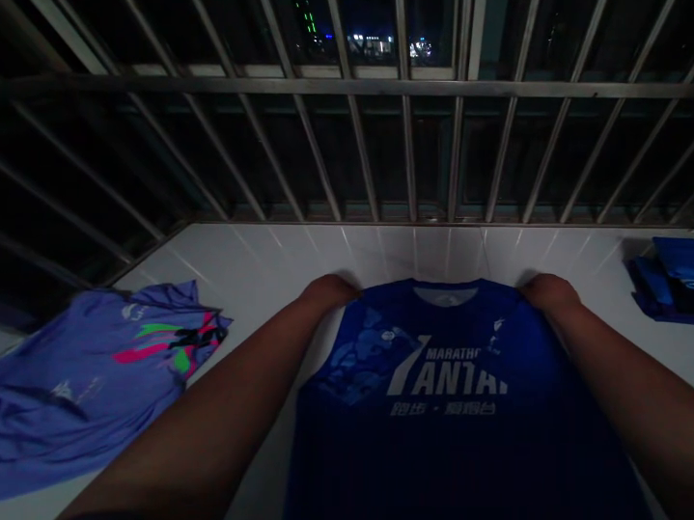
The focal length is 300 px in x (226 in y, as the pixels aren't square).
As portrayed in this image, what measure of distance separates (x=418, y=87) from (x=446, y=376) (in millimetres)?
639

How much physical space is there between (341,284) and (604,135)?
0.65 metres

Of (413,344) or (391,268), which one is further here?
(391,268)

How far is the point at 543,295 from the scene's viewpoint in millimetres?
442

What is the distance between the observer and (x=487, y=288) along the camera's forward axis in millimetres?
587

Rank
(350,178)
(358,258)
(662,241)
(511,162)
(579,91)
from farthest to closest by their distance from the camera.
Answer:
(358,258)
(350,178)
(511,162)
(662,241)
(579,91)

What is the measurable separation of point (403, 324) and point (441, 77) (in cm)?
60.7

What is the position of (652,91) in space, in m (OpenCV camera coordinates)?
(0.519, -0.384, 0.347)

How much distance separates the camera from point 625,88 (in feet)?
1.16

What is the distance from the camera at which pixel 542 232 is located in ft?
2.40

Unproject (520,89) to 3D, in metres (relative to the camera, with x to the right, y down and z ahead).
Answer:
(0.290, -0.390, 0.412)

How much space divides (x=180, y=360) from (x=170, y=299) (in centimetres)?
18.3

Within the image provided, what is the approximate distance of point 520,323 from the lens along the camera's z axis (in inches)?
20.06

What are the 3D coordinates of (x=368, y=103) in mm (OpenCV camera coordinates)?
(39, -413, 567)

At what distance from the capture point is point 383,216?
0.84m

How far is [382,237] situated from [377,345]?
1.439 feet

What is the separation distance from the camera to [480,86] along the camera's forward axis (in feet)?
1.41

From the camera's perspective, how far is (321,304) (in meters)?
0.51

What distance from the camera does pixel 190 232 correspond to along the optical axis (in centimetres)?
96.1

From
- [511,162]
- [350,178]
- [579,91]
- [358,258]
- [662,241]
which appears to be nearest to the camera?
[579,91]

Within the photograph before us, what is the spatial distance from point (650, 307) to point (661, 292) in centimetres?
4.5

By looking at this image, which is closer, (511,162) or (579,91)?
(579,91)
